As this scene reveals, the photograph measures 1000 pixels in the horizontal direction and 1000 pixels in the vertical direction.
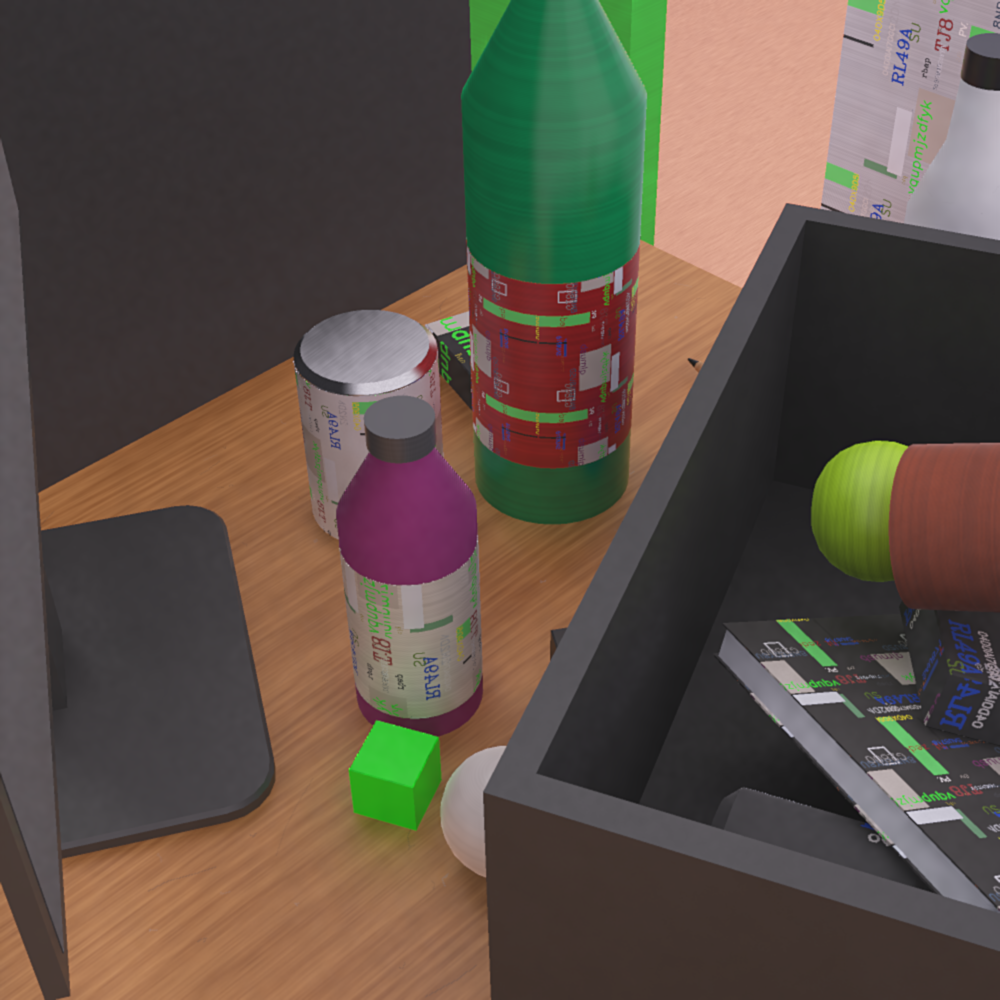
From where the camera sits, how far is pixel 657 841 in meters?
0.476

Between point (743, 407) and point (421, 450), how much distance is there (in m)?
0.164

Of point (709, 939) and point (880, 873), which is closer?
point (709, 939)

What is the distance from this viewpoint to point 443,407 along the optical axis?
0.931 meters

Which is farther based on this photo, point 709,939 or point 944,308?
point 944,308

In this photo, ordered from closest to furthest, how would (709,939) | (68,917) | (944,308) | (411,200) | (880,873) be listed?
(709,939) < (880,873) < (68,917) < (944,308) < (411,200)

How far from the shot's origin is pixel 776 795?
699 millimetres

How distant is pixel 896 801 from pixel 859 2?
0.873 m

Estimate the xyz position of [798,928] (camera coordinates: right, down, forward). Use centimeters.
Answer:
(9.2, 13.2, 47.4)

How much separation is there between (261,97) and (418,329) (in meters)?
0.295

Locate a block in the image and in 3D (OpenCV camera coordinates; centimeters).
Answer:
[395,775], at (-4.6, 12.1, 67.6)

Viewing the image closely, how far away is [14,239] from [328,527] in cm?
22.3

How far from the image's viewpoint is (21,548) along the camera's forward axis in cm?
58.9

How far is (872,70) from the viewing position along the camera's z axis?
4.211 feet

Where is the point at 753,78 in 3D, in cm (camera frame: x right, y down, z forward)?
(51.8, -86.2, 315.4)

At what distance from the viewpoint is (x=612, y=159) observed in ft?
2.341

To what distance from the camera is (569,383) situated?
2.579 feet

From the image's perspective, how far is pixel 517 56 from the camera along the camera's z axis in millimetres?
695
